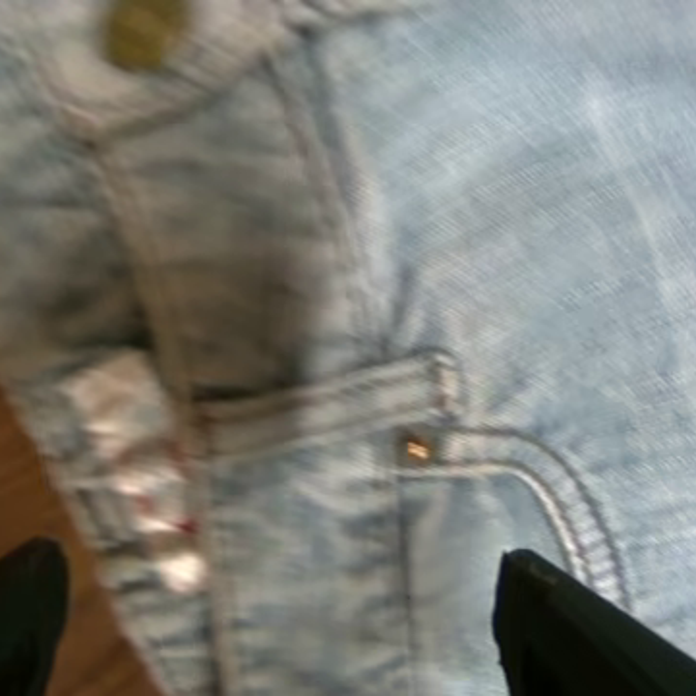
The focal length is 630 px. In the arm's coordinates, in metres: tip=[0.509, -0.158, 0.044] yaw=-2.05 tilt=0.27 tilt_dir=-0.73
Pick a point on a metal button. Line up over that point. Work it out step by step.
Metal button: at (132, 31)
Where the gripper would land: (269, 461)
Offset right in the image ~ -0.027 m
Offset up in the image ~ 0.089 m
Image right, in the arm's axes = (cos(yaw), sin(yaw)) = (cos(-2.05), sin(-2.05)) = (-0.461, -0.887)
Image up, in the arm's axes = (-sin(yaw), cos(yaw)) = (0.887, -0.461)
Move = offset right * image right + offset up * image up = -0.027 * (-0.461, -0.887) + 0.089 * (0.887, -0.461) = (0.091, -0.017) m
New position = tip + move = (0.509, -0.158) + (0.091, -0.017) = (0.600, -0.175) m
Distance to move = sqrt(0.091**2 + (-0.017)**2) = 0.093 m
Lined up before moving (within 0.02 m)? 0.093 >= 0.02, so no
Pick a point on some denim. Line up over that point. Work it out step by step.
Denim: at (492, 231)
Where the gripper would land: (269, 461)
Offset right in the image ~ 0.047 m
Offset up in the image ~ 0.051 m
Image right, in the arm's axes = (cos(yaw), sin(yaw)) = (cos(-2.05), sin(-2.05)) = (-0.461, -0.887)
Image up, in the arm's axes = (-sin(yaw), cos(yaw)) = (0.887, -0.461)
Move = offset right * image right + offset up * image up = 0.047 * (-0.461, -0.887) + 0.051 * (0.887, -0.461) = (0.024, -0.065) m
New position = tip + move = (0.509, -0.158) + (0.024, -0.065) = (0.533, -0.223) m
Distance to move = sqrt(0.024**2 + (-0.065)**2) = 0.069 m
Lined up before moving (within 0.02 m)? 0.069 >= 0.02, so no
